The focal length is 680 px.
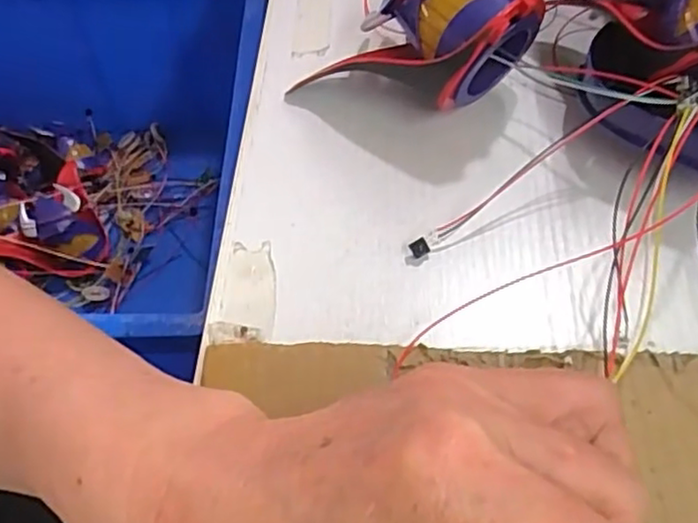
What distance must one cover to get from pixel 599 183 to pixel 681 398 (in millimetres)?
101

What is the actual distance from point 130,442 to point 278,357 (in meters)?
0.076

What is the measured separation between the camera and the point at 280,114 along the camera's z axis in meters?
0.325

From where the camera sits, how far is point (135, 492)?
17.1cm

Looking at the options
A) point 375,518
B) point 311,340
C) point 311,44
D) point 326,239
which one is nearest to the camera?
point 375,518

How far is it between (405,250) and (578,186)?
0.082m

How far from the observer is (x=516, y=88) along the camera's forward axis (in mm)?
323

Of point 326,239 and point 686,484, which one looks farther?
point 326,239

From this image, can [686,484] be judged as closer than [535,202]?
Yes

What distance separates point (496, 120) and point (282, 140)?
0.101 meters

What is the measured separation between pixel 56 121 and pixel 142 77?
0.125 meters

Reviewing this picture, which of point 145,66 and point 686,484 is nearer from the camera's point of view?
point 686,484

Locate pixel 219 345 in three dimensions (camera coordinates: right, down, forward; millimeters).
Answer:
(-48, 31, 252)

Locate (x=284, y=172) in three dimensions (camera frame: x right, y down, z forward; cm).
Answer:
(-2.9, -4.0, 30.3)

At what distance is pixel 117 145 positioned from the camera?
2.619 feet

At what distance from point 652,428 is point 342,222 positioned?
139 mm

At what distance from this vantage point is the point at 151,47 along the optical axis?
718 mm

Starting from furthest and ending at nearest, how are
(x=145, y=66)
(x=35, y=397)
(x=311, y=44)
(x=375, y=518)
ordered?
1. (x=145, y=66)
2. (x=311, y=44)
3. (x=35, y=397)
4. (x=375, y=518)

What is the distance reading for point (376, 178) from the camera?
297mm

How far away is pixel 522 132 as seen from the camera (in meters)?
0.311

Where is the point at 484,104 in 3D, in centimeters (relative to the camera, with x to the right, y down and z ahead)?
(6.5, -7.5, 31.5)

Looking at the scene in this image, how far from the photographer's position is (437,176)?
0.296m

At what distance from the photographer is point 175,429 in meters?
0.183
